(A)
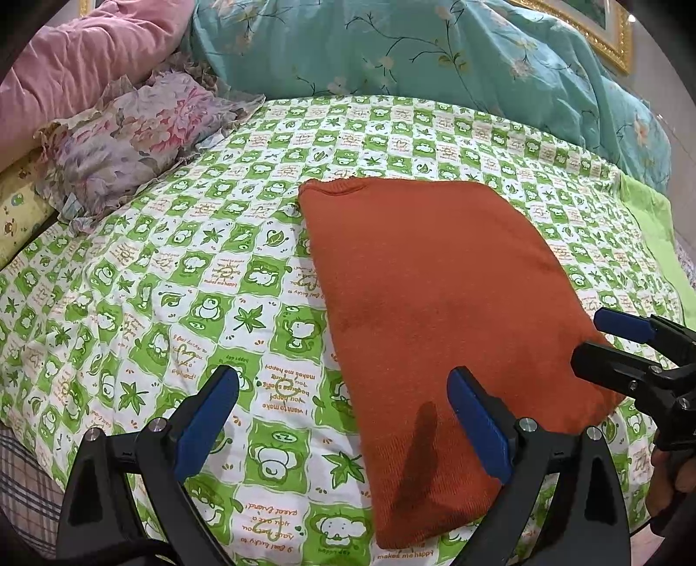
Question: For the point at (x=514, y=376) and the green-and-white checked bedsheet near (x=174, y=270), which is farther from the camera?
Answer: the green-and-white checked bedsheet near (x=174, y=270)

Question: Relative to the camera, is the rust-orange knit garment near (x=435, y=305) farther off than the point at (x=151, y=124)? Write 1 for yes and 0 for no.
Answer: 0

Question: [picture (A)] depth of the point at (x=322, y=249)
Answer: 21.2 cm

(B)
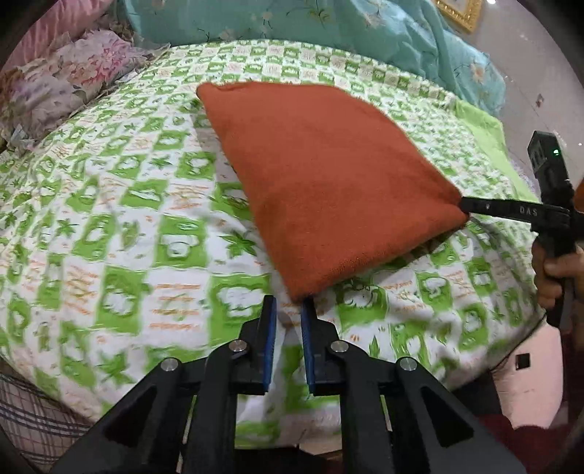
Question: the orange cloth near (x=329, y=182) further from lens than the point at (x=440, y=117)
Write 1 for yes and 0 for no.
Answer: 0

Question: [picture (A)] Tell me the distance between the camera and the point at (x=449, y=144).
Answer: 38.0 cm

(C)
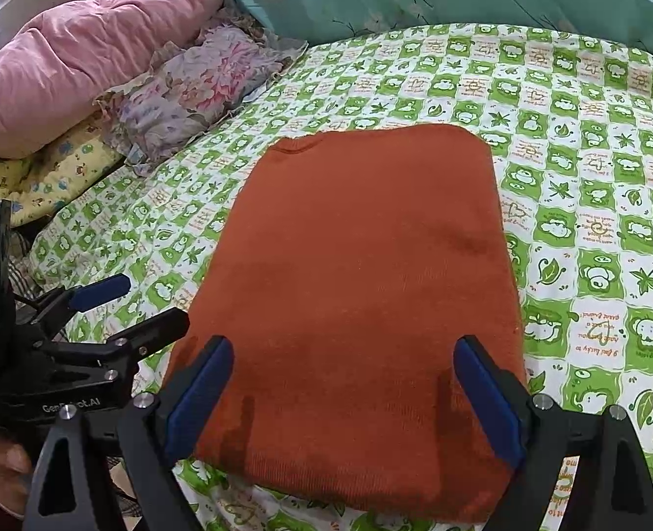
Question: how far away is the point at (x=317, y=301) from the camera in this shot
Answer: 17.1 cm

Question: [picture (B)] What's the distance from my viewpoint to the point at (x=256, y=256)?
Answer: 15.4 cm

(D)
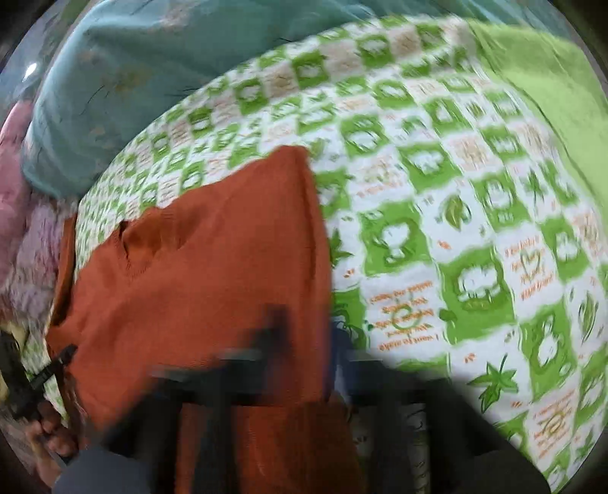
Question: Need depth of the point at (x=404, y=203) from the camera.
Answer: 12.6 cm

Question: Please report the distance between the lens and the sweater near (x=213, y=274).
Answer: 14.3 cm

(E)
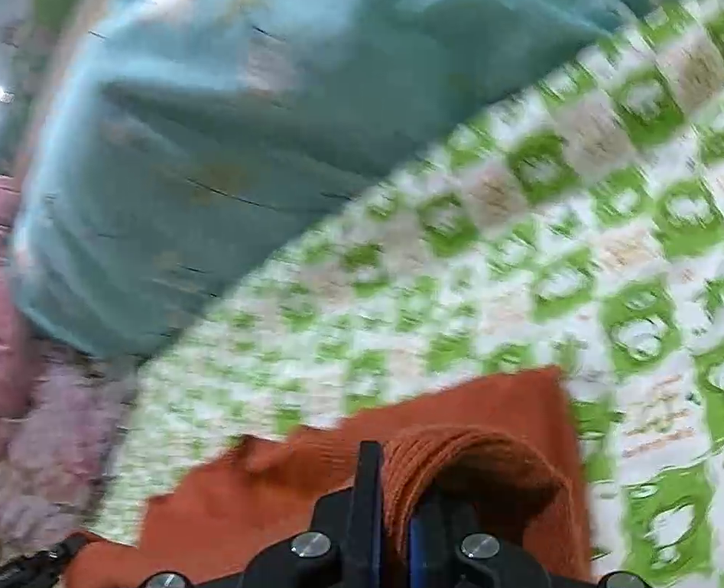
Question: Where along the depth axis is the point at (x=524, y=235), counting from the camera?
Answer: 27.4 cm

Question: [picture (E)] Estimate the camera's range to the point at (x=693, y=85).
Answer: 19.6 cm

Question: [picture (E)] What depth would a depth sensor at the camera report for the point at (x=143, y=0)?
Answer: 34.2 cm

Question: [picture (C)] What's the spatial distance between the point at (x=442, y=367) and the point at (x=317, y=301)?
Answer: 7.8 cm

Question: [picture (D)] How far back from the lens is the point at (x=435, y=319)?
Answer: 9.3 cm

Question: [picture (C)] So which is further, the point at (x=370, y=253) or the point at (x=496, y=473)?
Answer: the point at (x=370, y=253)

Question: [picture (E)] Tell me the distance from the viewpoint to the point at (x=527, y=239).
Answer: 27.0 cm

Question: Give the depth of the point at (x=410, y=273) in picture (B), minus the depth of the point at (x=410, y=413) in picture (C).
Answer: 4.1 cm

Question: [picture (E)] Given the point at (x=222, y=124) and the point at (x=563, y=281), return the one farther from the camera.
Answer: the point at (x=222, y=124)

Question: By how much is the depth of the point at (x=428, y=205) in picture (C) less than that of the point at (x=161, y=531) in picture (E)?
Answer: 19.1 cm

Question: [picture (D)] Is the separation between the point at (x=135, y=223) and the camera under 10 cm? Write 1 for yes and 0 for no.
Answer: 0

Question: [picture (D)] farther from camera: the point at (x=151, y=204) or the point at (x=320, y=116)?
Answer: the point at (x=151, y=204)

